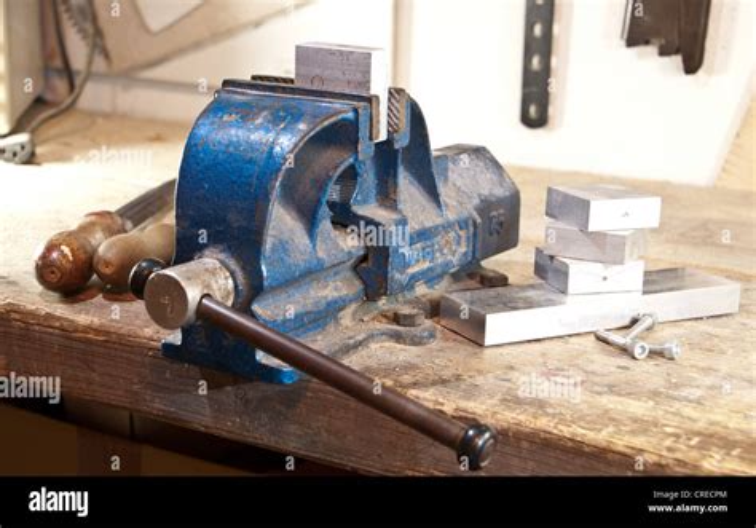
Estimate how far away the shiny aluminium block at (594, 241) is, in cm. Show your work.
Edge pixels: (544, 238), (645, 248)
Real span ≈ 10.8 cm
Span in the image = √((645 - 544)² + (248 - 238)²) = 101 px
Focal length ≈ 1080 px
Depth = focal length × real span / span in the image = 1080 × 10.8 / 101 = 115.5 cm
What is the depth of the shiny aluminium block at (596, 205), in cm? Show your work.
Edge pixels: (545, 209), (661, 207)
Real span ≈ 12.2 cm
Span in the image = √((661 - 545)² + (209 - 207)²) = 116 px
Depth = focal length × real span / span in the image = 1080 × 12.2 / 116 = 113.6 cm
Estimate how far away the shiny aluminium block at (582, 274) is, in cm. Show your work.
Edge pixels: (534, 268), (643, 281)
Real span ≈ 11.7 cm
Span in the image = √((643 - 534)² + (281 - 268)²) = 110 px
Depth = focal length × real span / span in the image = 1080 × 11.7 / 110 = 114.9 cm
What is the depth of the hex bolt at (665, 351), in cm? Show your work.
Edge pixels: (649, 351), (680, 351)
Real span ≈ 3.1 cm
Span in the image = 680 - 649 = 31 px
Depth = focal length × real span / span in the image = 1080 × 3.1 / 31 = 108.0 cm
